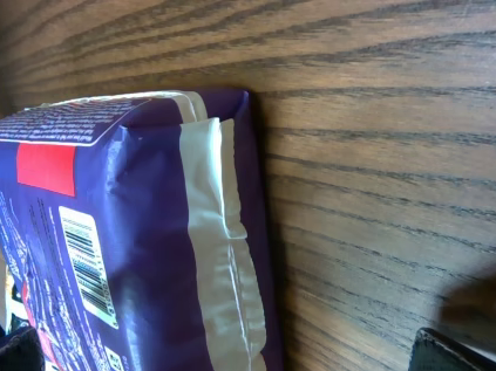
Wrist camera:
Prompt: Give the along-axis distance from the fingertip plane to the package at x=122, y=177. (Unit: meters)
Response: 0.008 m.

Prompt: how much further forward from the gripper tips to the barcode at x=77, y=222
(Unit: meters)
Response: 0.017 m.

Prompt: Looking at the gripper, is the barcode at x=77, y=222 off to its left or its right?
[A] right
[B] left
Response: B

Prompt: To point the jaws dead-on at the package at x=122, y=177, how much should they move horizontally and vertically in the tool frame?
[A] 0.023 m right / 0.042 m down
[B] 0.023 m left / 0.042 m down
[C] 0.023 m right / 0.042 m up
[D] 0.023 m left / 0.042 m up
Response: D

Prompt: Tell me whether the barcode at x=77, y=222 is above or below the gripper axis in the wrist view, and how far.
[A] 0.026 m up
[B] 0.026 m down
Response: A

